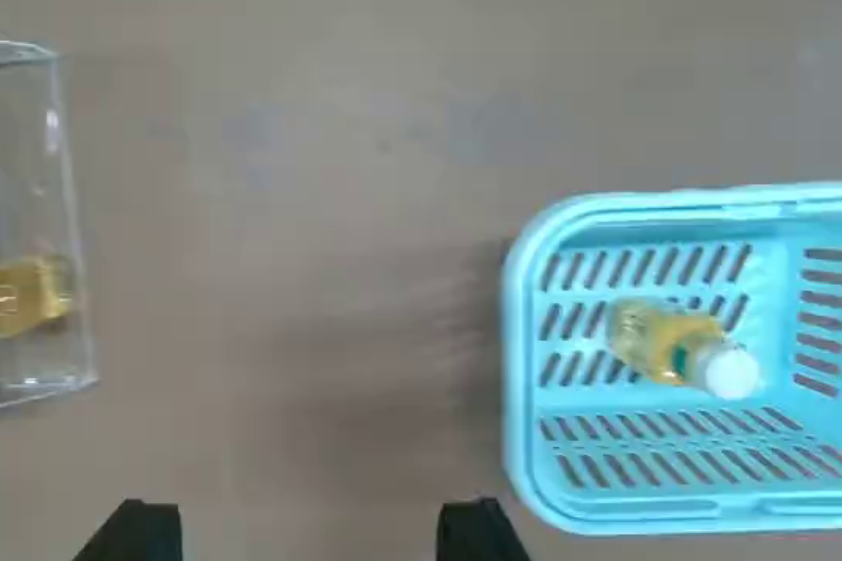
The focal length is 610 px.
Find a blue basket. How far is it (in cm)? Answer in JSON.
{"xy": [613, 452], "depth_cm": 49.4}
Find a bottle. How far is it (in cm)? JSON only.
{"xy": [678, 347], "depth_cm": 45.1}
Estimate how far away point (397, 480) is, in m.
0.612
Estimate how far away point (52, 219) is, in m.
0.571
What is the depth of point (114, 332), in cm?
59.1
